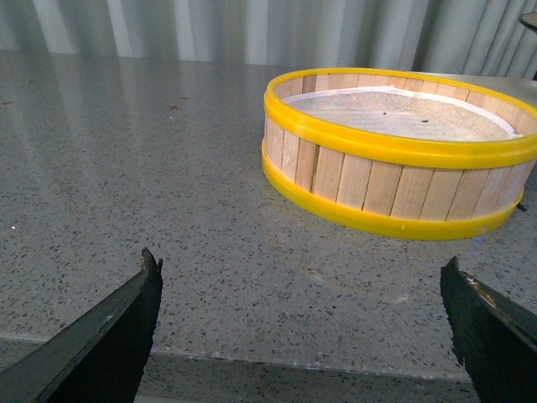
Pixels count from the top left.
From the jaws, how far left or right is the yellow-rimmed wooden steamer basket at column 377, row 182 in cm? Answer in JSON. Use signs: + is left.
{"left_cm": -5.9}

How far must I push the gripper forward so the fingertips line up with the yellow-rimmed wooden steamer basket in cm? Answer in JSON.
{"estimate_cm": 10.8}

